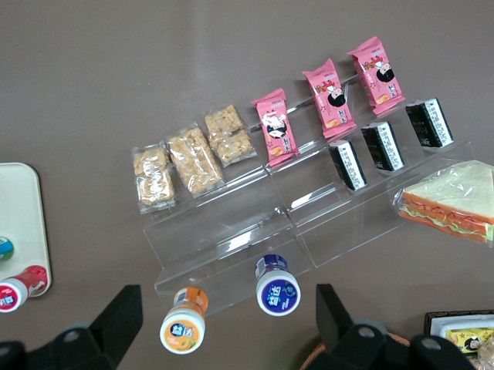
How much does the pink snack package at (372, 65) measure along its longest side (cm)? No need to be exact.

12 centimetres

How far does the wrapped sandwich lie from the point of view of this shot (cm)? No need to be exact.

37 centimetres

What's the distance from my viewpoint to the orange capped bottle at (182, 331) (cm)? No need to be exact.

37 centimetres

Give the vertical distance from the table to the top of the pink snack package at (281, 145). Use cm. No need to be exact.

7 centimetres

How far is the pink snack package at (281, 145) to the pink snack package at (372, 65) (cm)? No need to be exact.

20 centimetres

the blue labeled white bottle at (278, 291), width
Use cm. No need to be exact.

5 centimetres

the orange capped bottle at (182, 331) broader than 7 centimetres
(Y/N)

N

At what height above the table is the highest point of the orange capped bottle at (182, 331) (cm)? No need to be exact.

23 centimetres

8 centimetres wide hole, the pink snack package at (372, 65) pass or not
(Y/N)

Y

